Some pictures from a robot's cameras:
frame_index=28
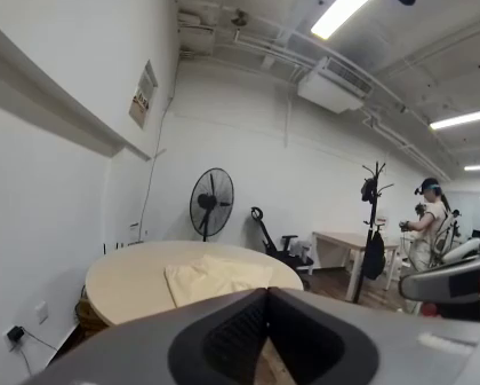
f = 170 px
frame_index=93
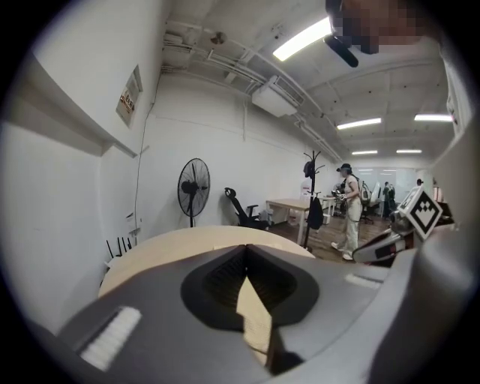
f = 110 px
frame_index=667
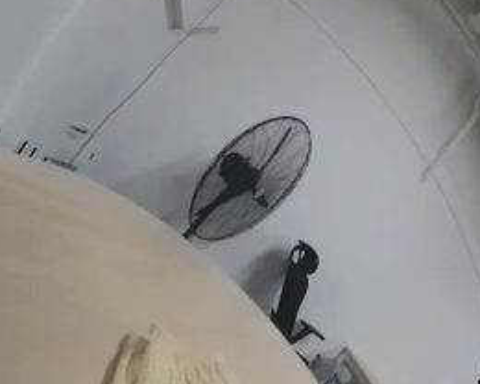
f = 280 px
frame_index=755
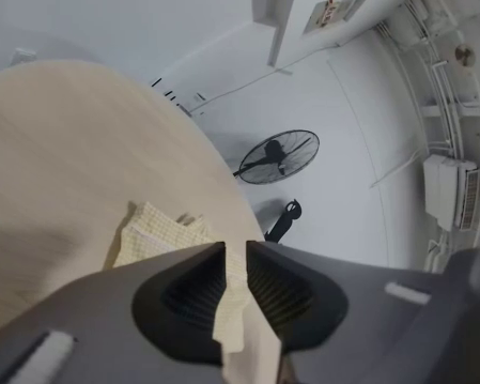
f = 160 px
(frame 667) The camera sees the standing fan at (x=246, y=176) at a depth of 143 cm.
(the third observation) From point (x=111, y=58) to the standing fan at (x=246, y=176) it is 85 cm.
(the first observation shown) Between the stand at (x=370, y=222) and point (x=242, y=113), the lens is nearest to the stand at (x=370, y=222).
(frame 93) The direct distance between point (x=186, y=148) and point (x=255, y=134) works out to 150 cm.
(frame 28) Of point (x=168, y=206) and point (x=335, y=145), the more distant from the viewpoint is point (x=335, y=145).
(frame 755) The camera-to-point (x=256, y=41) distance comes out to 84 cm.
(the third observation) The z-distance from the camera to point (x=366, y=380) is 175 cm.
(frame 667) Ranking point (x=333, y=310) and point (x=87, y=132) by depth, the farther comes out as point (x=333, y=310).
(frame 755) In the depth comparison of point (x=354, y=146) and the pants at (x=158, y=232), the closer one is the pants at (x=158, y=232).
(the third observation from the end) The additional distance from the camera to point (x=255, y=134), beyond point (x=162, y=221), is 88 cm.
